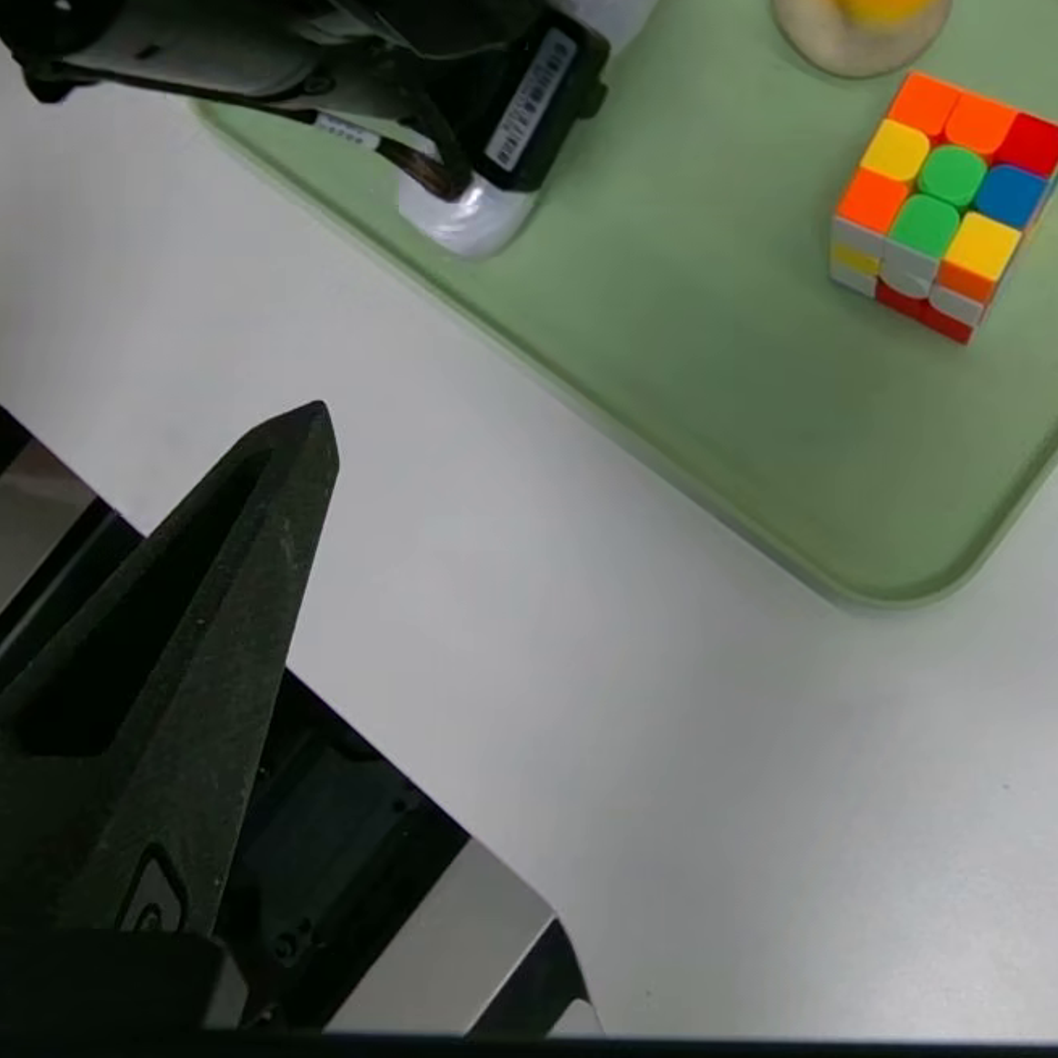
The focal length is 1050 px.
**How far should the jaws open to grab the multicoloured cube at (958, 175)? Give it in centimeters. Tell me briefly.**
In reality, the multicoloured cube at (958, 175) is 6 centimeters wide.

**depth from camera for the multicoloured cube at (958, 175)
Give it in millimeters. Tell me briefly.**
The depth of the multicoloured cube at (958, 175) is 323 millimeters.

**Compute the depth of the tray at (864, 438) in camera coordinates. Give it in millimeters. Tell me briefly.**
In this image, the depth of the tray at (864, 438) is roughly 368 millimeters.

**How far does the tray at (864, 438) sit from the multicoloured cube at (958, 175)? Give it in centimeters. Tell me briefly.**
The multicoloured cube at (958, 175) and the tray at (864, 438) are 9 centimeters apart.

